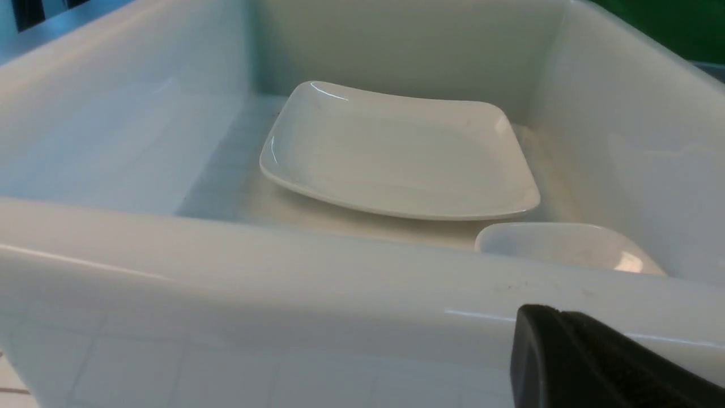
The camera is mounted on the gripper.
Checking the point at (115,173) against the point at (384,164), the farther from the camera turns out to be the point at (384,164).
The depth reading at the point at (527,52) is 55.4 centimeters.
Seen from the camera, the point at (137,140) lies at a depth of 32.6 centimeters.
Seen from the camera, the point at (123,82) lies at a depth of 30.2 centimeters.
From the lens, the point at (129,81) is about 30.9 centimeters away.
